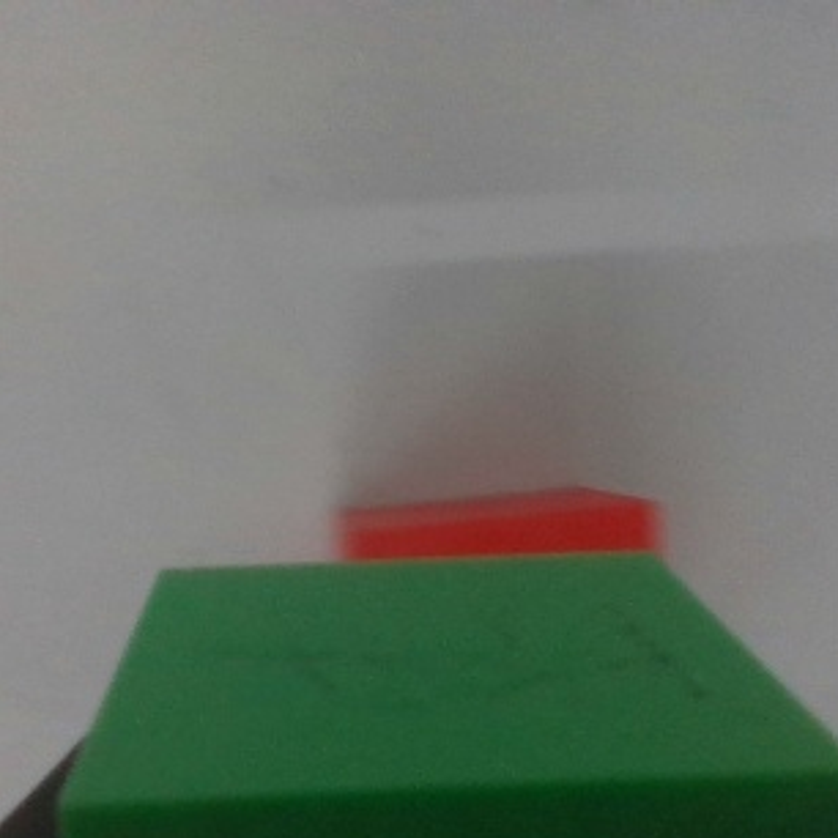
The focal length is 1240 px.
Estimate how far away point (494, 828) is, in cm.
8.2
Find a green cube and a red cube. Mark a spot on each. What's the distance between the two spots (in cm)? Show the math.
Green cube: pixel (458, 768), depth ~ 8.4 cm
Red cube: pixel (494, 527), depth ~ 23.1 cm
Offset across the image ~ 1.9 cm
Depth offset = 23.1 - 8.4 = 14.7 cm
Total distance = sqrt(offset across the image**2 + depth offset**2) = sqrt(1.9**2 + 14.7**2) = 14.8 cm
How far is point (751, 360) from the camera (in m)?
0.251
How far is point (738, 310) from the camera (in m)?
0.252
